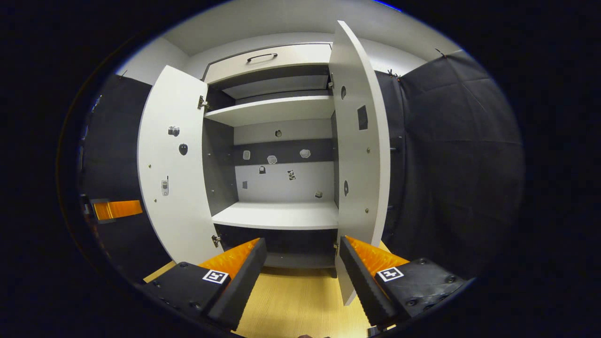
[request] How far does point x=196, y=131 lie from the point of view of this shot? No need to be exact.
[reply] Maybe 422 millimetres.
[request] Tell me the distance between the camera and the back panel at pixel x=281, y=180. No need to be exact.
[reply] 733 millimetres from the camera.
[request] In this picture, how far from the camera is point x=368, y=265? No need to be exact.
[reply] Somewhere near 83 millimetres.
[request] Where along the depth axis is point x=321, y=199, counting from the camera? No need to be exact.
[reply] Somewhere near 728 millimetres.
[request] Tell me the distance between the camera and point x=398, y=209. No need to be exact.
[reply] I'd say 958 millimetres.
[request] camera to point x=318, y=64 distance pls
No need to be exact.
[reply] Roughly 398 millimetres.
